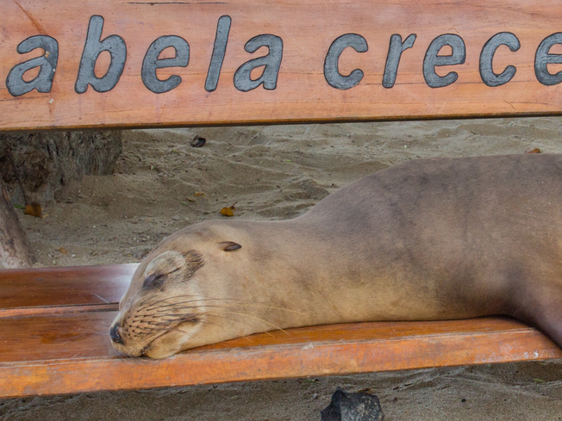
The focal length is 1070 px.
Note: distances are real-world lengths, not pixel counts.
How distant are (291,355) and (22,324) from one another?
1.94 ft

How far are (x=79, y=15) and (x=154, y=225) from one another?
52.0 inches

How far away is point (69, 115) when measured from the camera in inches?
106

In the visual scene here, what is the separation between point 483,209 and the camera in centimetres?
236

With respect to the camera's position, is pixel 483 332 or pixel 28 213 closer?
pixel 483 332

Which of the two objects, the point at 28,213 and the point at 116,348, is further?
the point at 28,213

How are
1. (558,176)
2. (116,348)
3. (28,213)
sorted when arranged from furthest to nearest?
(28,213) > (558,176) > (116,348)

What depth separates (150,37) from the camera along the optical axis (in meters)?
2.71

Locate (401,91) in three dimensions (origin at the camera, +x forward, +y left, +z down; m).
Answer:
(2.73, -0.31, -0.30)

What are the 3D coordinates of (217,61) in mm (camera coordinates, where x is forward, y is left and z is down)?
(2717, 152, -371)

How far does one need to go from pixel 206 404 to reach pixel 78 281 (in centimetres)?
43

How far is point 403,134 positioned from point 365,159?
40 centimetres

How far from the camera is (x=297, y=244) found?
235cm

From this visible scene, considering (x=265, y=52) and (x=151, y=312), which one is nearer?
(x=151, y=312)

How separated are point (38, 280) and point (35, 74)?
0.49 m

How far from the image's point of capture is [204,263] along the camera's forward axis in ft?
7.35

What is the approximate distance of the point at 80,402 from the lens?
2.74 m

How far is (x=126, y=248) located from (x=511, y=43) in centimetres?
156

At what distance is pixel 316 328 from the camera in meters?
2.24

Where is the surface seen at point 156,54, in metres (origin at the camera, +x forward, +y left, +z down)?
(2.71, 0.30, -0.38)

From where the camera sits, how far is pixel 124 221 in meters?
4.01

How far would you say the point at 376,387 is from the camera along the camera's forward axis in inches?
107

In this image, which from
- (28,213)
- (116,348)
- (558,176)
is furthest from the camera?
(28,213)
